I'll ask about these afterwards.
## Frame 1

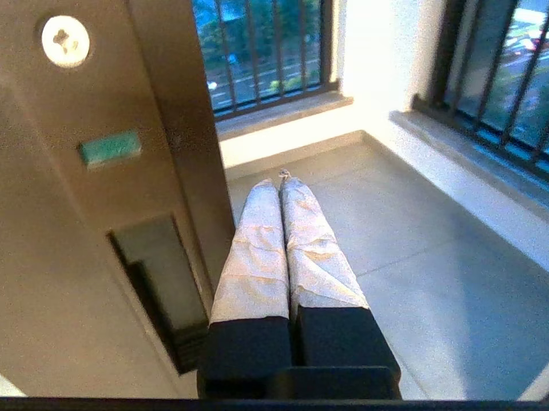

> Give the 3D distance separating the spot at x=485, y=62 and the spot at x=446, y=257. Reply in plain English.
Straight line: 2.5 feet.
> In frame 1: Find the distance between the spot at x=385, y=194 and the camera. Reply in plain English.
Approximately 5.9 feet.
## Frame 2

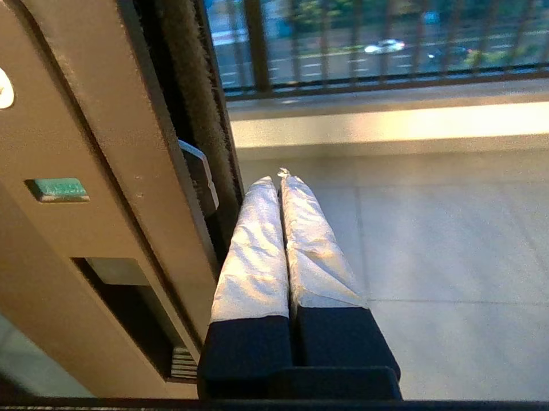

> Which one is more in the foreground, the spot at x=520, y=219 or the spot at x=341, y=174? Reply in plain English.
Should be the spot at x=520, y=219.
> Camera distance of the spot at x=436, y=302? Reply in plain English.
The camera is 4.2 feet from the spot at x=436, y=302.
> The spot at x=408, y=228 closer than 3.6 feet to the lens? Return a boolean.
false
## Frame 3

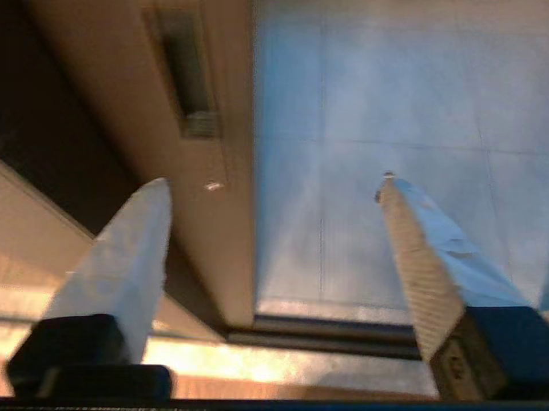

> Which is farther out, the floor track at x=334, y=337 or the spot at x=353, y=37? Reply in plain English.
That would be the spot at x=353, y=37.
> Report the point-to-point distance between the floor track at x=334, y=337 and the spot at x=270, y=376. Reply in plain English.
approx 0.7 feet
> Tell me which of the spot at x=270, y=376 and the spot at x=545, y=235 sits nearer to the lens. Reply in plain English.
The spot at x=270, y=376 is closest.
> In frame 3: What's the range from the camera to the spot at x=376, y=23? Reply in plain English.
Close to 5.4 feet.
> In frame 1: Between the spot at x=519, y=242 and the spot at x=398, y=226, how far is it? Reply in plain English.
It comes to 1.4 feet.
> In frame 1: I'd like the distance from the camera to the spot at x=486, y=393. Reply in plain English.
Roughly 3.6 feet.
